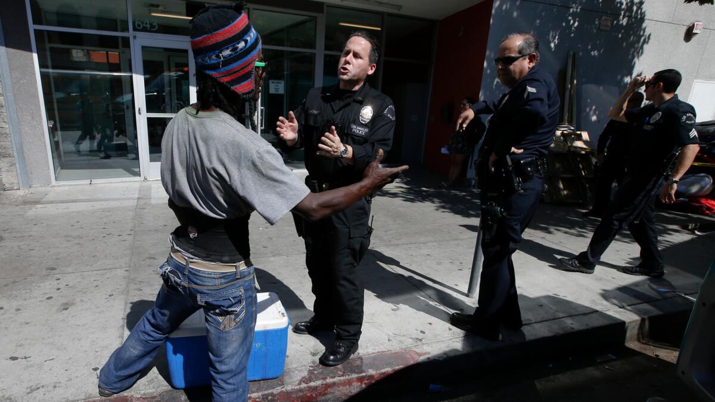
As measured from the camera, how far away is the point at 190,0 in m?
7.34

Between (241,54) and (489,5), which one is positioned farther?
(489,5)

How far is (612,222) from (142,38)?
742 centimetres

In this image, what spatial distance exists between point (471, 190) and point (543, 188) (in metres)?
5.44

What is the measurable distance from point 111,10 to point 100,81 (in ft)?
3.81

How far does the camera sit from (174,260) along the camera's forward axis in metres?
1.93

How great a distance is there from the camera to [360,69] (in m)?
2.63

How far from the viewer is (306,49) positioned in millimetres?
8625

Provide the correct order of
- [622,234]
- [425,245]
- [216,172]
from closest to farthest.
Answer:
[216,172]
[425,245]
[622,234]

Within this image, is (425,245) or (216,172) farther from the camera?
(425,245)

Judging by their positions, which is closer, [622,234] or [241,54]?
[241,54]

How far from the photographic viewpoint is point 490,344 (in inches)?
124

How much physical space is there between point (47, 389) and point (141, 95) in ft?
19.8

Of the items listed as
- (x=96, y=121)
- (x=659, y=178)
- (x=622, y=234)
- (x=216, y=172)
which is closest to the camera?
(x=216, y=172)

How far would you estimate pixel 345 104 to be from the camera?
269cm

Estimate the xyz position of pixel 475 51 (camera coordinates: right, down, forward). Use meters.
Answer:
(2.34, -2.96, 8.40)

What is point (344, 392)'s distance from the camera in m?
2.69

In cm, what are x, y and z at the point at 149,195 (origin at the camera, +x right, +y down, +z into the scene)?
(-328, -9, 668)

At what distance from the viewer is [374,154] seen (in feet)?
8.52

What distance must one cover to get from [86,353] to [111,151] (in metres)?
5.82

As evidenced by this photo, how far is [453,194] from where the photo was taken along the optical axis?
26.6ft

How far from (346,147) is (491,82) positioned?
679cm

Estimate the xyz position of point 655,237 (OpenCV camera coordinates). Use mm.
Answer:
(3096, 375, 4406)
